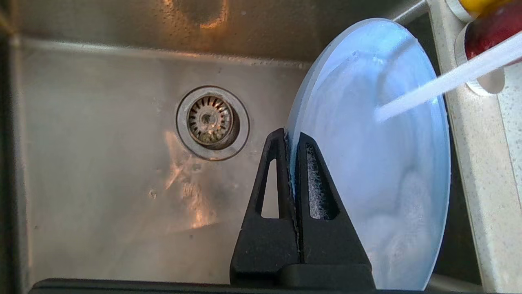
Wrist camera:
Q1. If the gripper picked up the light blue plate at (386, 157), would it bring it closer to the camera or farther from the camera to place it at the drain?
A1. farther

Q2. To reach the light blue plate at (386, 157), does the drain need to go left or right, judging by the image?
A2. right

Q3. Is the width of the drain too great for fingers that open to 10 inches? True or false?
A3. false

